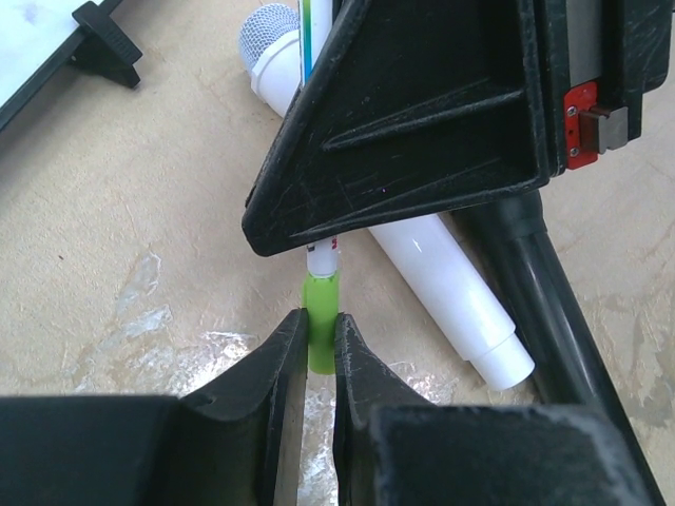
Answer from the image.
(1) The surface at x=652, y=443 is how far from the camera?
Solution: 22.3 cm
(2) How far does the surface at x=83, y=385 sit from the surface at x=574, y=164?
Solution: 19.6 cm
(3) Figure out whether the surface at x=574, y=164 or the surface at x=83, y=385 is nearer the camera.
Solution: The surface at x=574, y=164
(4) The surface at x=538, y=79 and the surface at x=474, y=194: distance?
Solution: 2.9 cm
